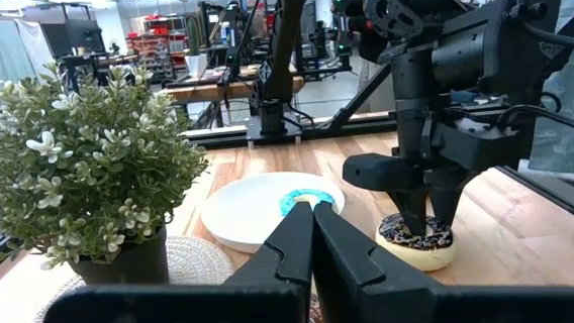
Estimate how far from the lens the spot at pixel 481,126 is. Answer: around 29.9cm
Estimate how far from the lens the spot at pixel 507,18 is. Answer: around 24.7cm
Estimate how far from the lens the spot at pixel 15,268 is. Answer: around 39.7cm
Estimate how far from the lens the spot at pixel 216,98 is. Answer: around 177.6cm
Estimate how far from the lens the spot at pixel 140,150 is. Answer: around 23.2cm
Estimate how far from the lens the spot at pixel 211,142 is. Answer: around 77.3cm
